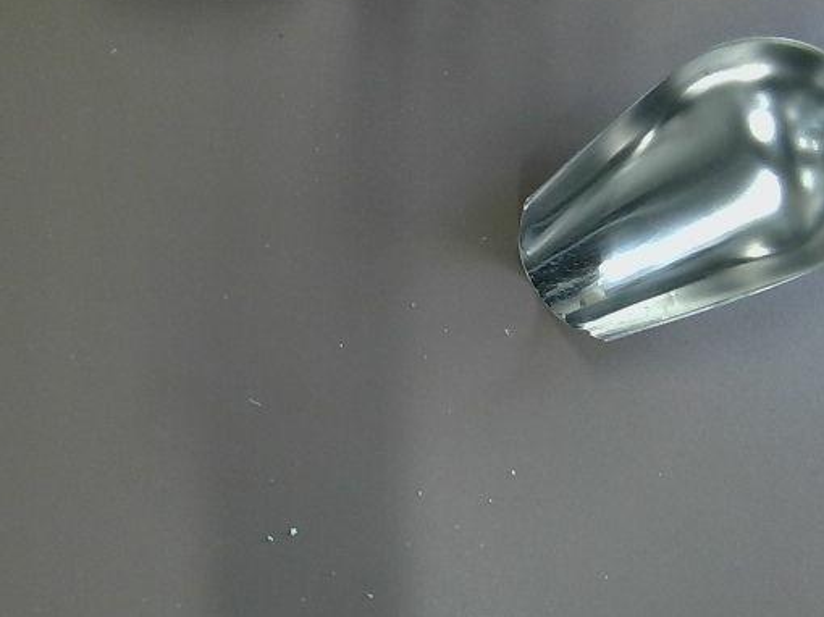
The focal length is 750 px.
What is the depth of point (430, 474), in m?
0.335
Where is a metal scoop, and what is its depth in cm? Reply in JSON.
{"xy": [735, 180], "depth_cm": 30.4}
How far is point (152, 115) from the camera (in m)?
0.344
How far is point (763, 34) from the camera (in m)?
0.336
